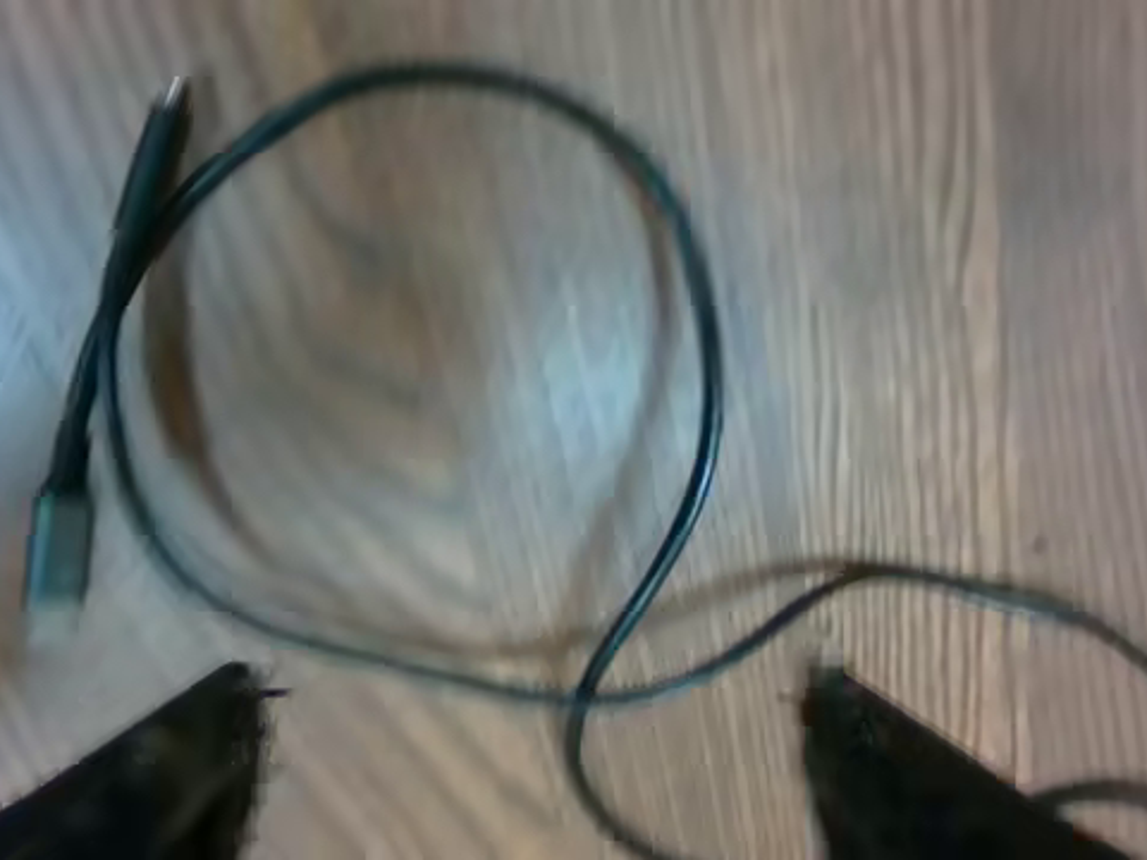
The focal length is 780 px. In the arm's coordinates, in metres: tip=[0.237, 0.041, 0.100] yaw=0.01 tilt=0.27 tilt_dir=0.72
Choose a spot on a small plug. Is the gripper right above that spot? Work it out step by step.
Small plug: at (56, 576)
Where the gripper would land: (448, 442)
Gap right in the picture ≈ -0.086 m
Gap up in the picture ≈ -0.017 m
Picture right, in the arm's axes = (cos(yaw), sin(yaw)) = (cos(0.01), sin(0.01)) = (1.000, 0.010)
Picture up, in the arm's axes = (-sin(yaw), cos(yaw)) = (-0.010, 1.000)
Move = gap right × picture right + gap up × picture up = -0.086 × (1.000, 0.010) + (-0.017) × (-0.010, 1.000) = (-0.086, -0.018) m
Goal = tip + move = (0.237, 0.041) + (-0.086, -0.018) = (0.151, 0.023) m
Distance to move = √((-0.086)² + (-0.018)²) = 0.088 m
Lined up (within 0.02 m)? 0.088 ≥ 0.02, so no
